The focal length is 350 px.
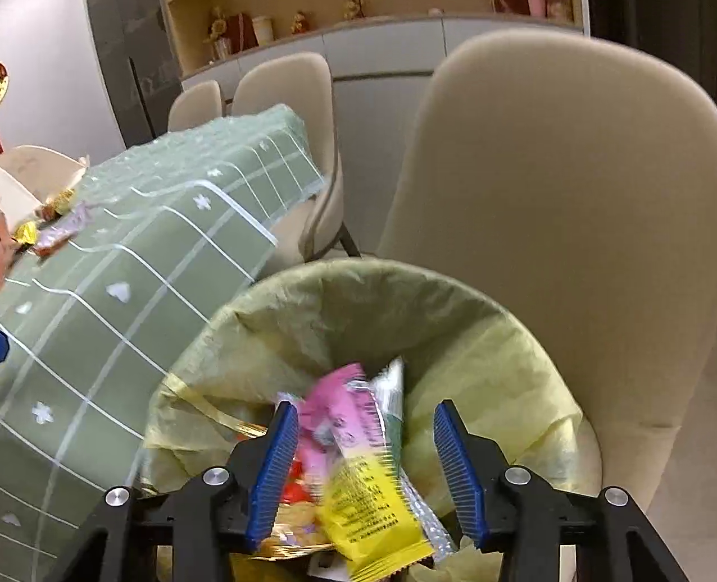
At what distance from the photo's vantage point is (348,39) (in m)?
0.957

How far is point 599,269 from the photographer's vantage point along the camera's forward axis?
296 millimetres

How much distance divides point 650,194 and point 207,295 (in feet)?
1.315

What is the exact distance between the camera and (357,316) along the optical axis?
23.5 cm

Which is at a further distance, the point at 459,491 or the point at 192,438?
the point at 192,438

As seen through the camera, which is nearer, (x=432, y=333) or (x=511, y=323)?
(x=511, y=323)

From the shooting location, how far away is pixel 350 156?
4.085 ft

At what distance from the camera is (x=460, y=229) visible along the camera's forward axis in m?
0.395

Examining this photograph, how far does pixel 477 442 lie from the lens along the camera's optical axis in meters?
0.086

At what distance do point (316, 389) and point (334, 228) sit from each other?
770mm

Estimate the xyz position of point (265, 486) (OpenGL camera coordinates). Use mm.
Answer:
(-23, -47, -73)

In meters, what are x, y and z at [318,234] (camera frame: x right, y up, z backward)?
(-0.101, 0.145, -0.881)

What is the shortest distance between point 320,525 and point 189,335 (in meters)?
0.156

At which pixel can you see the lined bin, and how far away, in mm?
(477, 306), 191 mm

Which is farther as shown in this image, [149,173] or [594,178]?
[149,173]

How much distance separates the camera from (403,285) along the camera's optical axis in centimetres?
21.7

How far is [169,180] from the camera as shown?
12.28 inches

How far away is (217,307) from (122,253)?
0.084 m

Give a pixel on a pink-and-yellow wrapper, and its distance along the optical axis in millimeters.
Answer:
[359, 485], 154 millimeters
